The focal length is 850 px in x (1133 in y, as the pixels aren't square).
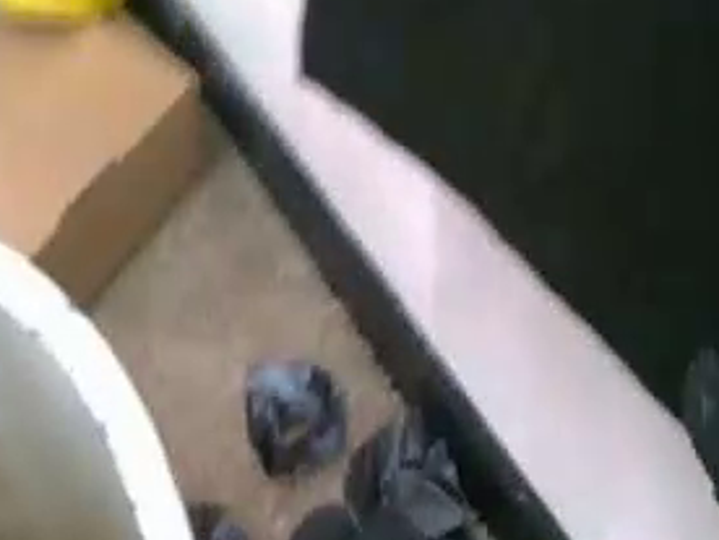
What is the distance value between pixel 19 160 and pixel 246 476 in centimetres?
21.5

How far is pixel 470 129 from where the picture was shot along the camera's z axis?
0.27m

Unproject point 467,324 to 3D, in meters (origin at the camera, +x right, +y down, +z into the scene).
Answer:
(0.050, 0.020, 0.416)

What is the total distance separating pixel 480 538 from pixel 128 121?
0.30 meters

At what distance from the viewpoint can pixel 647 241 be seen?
0.23 meters

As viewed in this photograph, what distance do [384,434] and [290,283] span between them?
0.11 metres

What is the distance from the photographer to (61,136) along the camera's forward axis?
543 mm

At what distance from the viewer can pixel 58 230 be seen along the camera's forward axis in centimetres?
51.2

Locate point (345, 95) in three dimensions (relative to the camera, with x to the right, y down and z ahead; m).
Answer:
(-0.006, -0.048, 0.320)

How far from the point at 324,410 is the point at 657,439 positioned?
235 mm

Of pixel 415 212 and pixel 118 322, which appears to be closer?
pixel 415 212

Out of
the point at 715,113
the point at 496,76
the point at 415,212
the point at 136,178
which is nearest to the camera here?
the point at 715,113

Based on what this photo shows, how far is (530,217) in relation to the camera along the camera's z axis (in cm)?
26.1

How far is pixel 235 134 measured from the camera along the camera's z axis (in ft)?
1.94

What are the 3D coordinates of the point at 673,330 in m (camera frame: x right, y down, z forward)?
(0.080, 0.012, 0.232)

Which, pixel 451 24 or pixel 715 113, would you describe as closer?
pixel 715 113

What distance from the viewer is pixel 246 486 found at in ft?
1.63

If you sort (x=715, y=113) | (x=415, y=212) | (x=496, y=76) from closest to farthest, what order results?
(x=715, y=113)
(x=496, y=76)
(x=415, y=212)

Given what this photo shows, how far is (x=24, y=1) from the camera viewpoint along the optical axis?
0.56 meters

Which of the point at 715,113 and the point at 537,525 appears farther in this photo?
the point at 537,525

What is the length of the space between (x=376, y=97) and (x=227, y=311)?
0.918ft

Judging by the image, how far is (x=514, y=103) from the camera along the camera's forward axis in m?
0.25

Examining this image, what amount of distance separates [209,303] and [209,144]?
0.311ft
